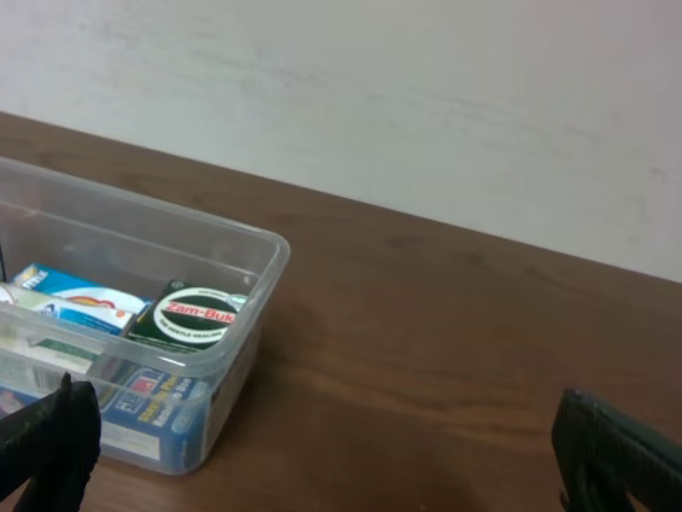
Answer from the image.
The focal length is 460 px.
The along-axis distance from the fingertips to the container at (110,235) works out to 25.0 cm.
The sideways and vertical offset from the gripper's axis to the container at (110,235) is 16.5 cm left and 6.1 cm down.
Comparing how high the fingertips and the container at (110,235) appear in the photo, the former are lower.
